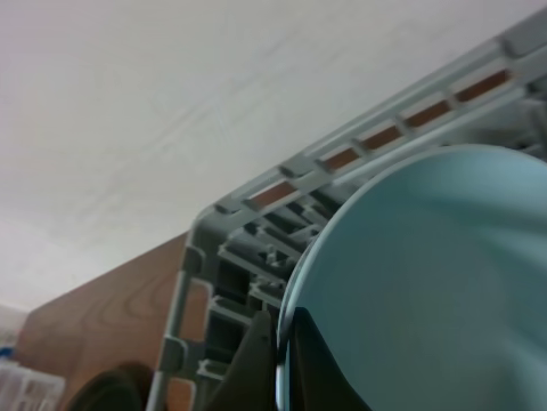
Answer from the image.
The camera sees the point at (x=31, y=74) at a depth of 40.5 centimetres.
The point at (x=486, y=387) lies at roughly 14.1 centimetres from the camera.
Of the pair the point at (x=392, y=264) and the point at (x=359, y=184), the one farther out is the point at (x=359, y=184).
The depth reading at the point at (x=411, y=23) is 31.1 centimetres.
